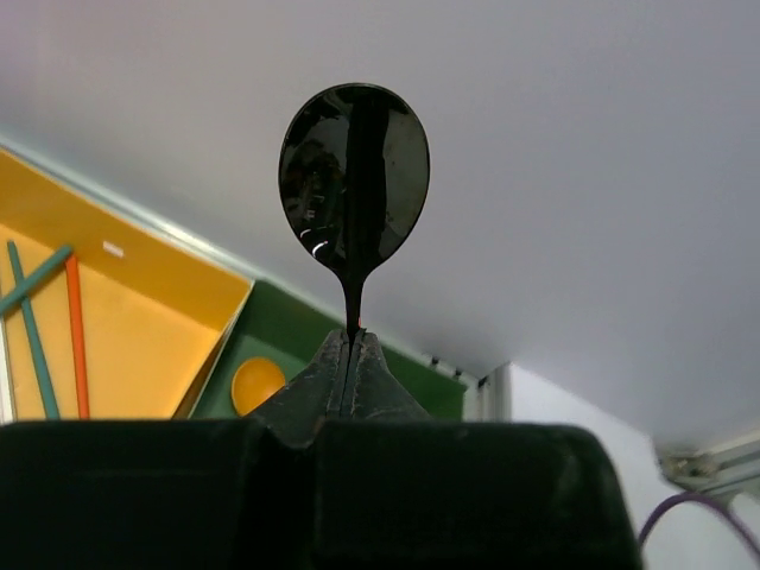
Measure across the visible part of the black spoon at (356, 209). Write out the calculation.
Real size ≈ 3.8 cm
Endpoints: (279, 169), (406, 236)
Size in the image = √((406 - 279)² + (236 - 169)²) = 144 px
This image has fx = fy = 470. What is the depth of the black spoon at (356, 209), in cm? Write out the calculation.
Depth = focal length × real size / size in the image = 470 × 3.8 / 144 = 12.4 cm
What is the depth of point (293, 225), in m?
0.128
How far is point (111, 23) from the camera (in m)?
0.333
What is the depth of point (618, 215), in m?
0.374
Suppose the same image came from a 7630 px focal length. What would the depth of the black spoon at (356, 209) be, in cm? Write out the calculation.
Depth = focal length × real size / size in the image = 7630 × 3.8 / 144 = 201.3 cm
